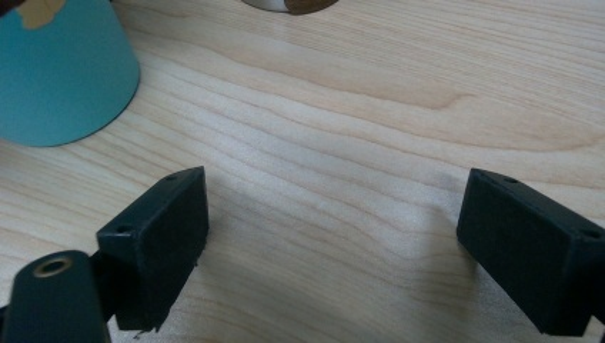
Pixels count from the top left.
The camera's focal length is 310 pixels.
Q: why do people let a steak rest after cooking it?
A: resting helps the meat hold on to its juices when it's cut.
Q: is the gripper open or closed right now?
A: open
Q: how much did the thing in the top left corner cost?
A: can't tell from the photo
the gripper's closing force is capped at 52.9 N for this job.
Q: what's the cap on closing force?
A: 52.9 N
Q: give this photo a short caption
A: gripper over a wood-grain tabletop
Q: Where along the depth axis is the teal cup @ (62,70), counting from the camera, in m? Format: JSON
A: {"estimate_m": 0.101}
